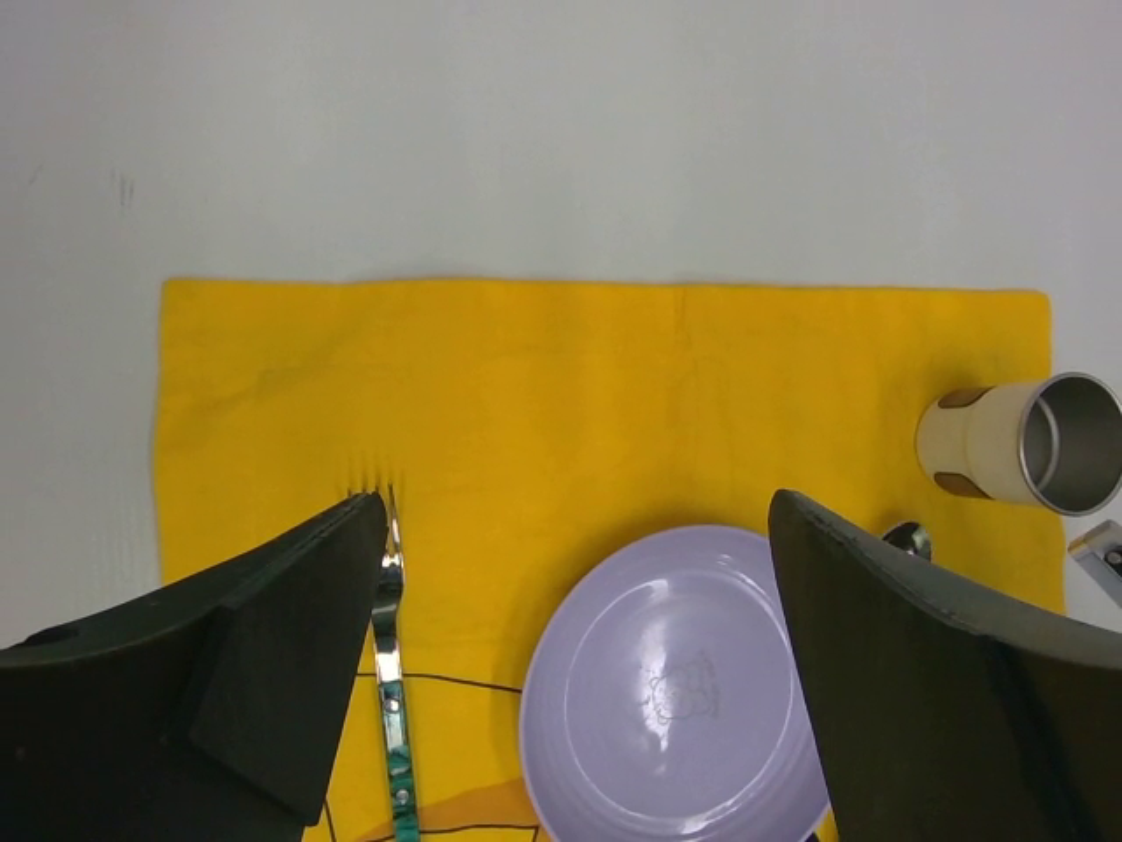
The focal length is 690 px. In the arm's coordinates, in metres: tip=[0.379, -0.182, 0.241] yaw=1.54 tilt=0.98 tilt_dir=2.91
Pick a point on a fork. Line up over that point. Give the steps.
Fork: pixel (391, 586)
Where the gripper would land: (460, 490)
Offset right in the image ~ -0.034 m
Offset up in the image ~ -0.048 m
Image right, in the arm's axes = (cos(yaw), sin(yaw)) = (cos(1.54), sin(1.54)) = (0.031, 1.000)
Image up, in the arm's axes = (-sin(yaw), cos(yaw)) = (-1.000, 0.031)
Move = offset right * image right + offset up * image up = -0.034 * (0.031, 1.000) + (-0.048) * (-1.000, 0.031) = (0.047, -0.035) m
Goal = tip + move = (0.379, -0.182) + (0.047, -0.035) = (0.426, -0.217) m
Length of the move = sqrt(0.047**2 + (-0.035)**2) = 0.059 m
Already lined up (within 0.02 m)? 0.059 >= 0.02, so no
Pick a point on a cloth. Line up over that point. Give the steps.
Cloth: pixel (547, 425)
Where the gripper would land: (460, 490)
Offset right in the image ~ 0.047 m
Offset up in the image ~ 0.034 m
Image right, in the arm's axes = (cos(yaw), sin(yaw)) = (cos(1.54), sin(1.54)) = (0.031, 1.000)
Image up, in the arm's axes = (-sin(yaw), cos(yaw)) = (-1.000, 0.031)
Move = offset right * image right + offset up * image up = 0.047 * (0.031, 1.000) + 0.034 * (-1.000, 0.031) = (-0.033, 0.048) m
Goal = tip + move = (0.379, -0.182) + (-0.033, 0.048) = (0.346, -0.134) m
Length of the move = sqrt((-0.033)**2 + 0.048**2) = 0.058 m
Already lined up (within 0.02 m)? 0.058 >= 0.02, so no
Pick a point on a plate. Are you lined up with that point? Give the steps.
Plate: pixel (663, 727)
Where the gripper would land: (460, 490)
Offset right in the image ~ 0.114 m
Offset up in the image ~ -0.134 m
Image right, in the arm's axes = (cos(yaw), sin(yaw)) = (cos(1.54), sin(1.54)) = (0.031, 1.000)
Image up, in the arm's axes = (-sin(yaw), cos(yaw)) = (-1.000, 0.031)
Move = offset right * image right + offset up * image up = 0.114 * (0.031, 1.000) + (-0.134) * (-1.000, 0.031) = (0.138, 0.110) m
Goal = tip + move = (0.379, -0.182) + (0.138, 0.110) = (0.517, -0.072) m
Length of the move = sqrt(0.138**2 + 0.110**2) = 0.176 m
Lined up (within 0.02 m)? 0.176 >= 0.02, so no
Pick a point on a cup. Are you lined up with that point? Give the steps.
Cup: pixel (1038, 442)
Where the gripper would land: (460, 490)
Offset right in the image ~ 0.350 m
Offset up in the image ~ 0.026 m
Image right, in the arm's axes = (cos(yaw), sin(yaw)) = (cos(1.54), sin(1.54)) = (0.031, 1.000)
Image up, in the arm's axes = (-sin(yaw), cos(yaw)) = (-1.000, 0.031)
Move = offset right * image right + offset up * image up = 0.350 * (0.031, 1.000) + 0.026 * (-1.000, 0.031) = (-0.015, 0.351) m
Goal = tip + move = (0.379, -0.182) + (-0.015, 0.351) = (0.364, 0.169) m
Length of the move = sqrt((-0.015)**2 + 0.351**2) = 0.351 m
Lined up (within 0.02 m)? 0.351 >= 0.02, so no
